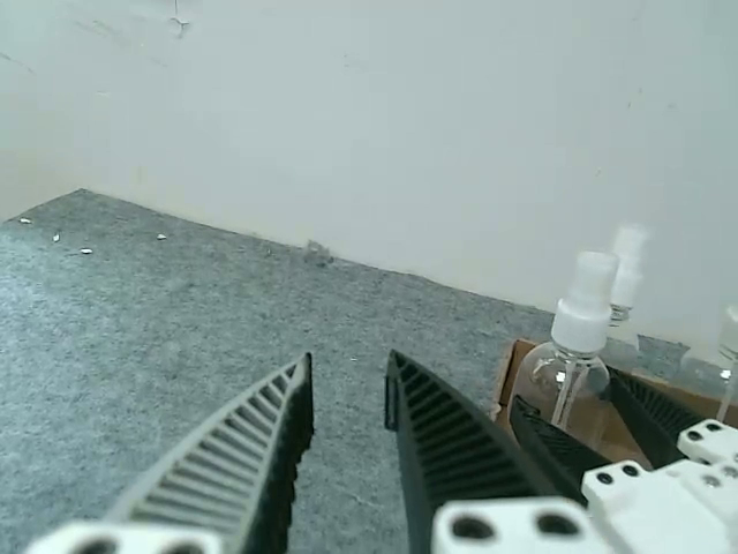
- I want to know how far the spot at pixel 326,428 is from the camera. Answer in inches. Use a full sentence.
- Looking through the camera, the spot at pixel 326,428 is about 12.6 in away.
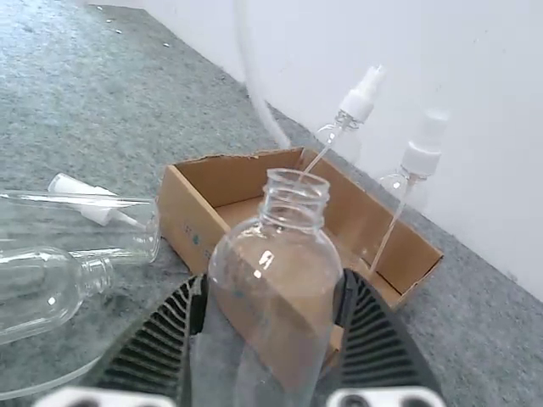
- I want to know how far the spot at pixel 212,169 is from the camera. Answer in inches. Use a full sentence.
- Looking through the camera, the spot at pixel 212,169 is about 11.2 in away.
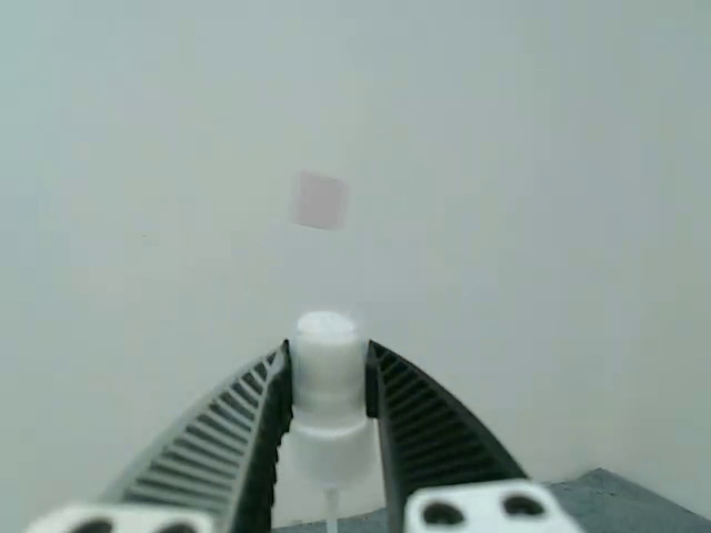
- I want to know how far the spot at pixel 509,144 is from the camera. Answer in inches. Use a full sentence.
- Looking through the camera, the spot at pixel 509,144 is about 25.6 in away.
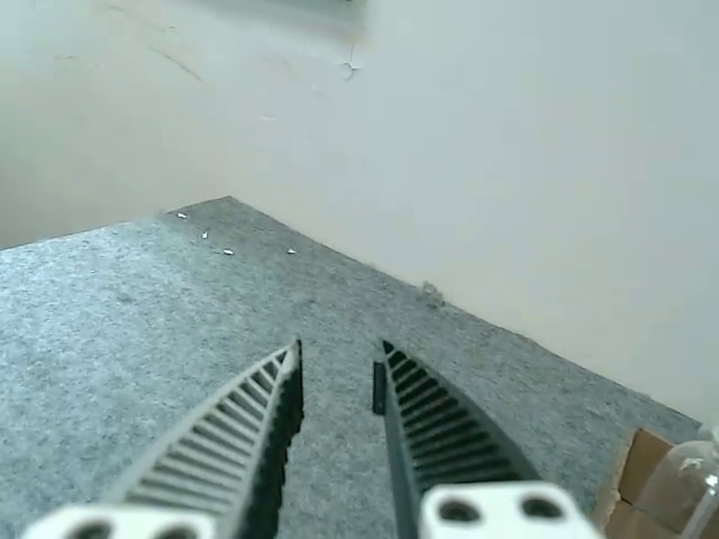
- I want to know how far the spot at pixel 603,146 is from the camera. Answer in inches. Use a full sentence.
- Looking through the camera, the spot at pixel 603,146 is about 16.3 in away.
